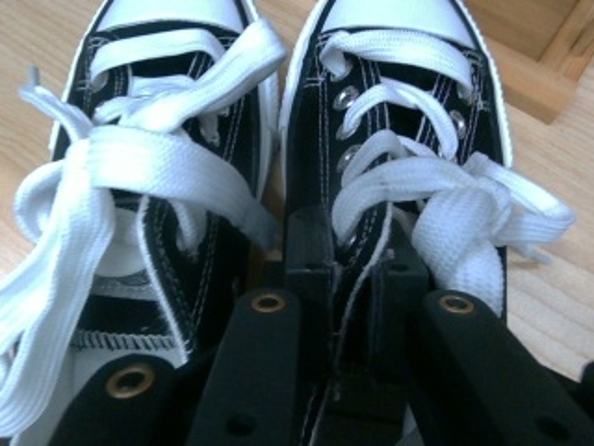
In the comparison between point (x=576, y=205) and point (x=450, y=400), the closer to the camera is point (x=450, y=400).
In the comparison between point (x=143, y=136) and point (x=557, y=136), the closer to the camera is point (x=143, y=136).
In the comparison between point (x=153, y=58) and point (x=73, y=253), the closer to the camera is point (x=73, y=253).
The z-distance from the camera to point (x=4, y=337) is 9 centimetres.
